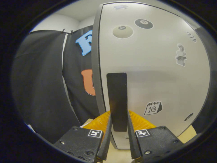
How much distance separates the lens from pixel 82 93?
0.81 m

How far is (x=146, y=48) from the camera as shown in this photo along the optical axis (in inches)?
5.11

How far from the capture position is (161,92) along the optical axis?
0.14m

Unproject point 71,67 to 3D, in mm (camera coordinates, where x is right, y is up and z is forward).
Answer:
(-464, 193, 808)

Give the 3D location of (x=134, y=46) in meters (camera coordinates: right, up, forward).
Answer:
(0.055, 0.090, 0.136)

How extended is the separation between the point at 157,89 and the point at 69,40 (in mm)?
1189

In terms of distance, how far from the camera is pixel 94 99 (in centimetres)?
78.4

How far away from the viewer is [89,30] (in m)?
0.72

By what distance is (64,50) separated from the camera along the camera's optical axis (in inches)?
31.63

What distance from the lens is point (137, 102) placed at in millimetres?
152

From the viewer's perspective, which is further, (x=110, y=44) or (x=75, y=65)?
(x=75, y=65)

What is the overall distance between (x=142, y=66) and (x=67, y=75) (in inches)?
35.75

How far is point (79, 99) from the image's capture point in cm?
82.3

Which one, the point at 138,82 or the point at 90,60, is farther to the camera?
the point at 90,60

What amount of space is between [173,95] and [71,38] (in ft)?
4.10

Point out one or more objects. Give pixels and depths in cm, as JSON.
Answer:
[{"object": "tall black handle", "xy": [117, 97], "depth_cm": 11.3}]

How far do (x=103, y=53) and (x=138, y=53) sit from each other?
0.08 metres

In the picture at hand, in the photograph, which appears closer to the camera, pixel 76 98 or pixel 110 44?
pixel 110 44
